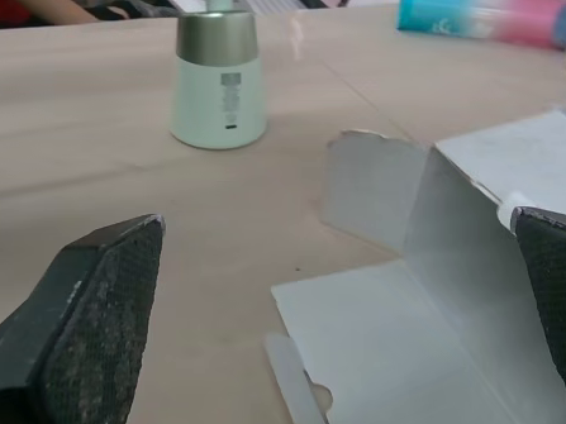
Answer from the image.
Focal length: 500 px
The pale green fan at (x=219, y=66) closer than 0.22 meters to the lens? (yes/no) no
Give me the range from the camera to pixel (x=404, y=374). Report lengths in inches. 9.6 inches
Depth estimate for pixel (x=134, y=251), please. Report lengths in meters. 0.086 meters
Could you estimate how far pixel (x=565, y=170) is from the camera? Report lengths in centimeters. 23.1 centimeters
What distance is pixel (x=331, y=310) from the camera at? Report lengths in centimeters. 27.2 centimeters
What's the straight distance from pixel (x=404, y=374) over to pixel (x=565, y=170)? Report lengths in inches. 4.9 inches
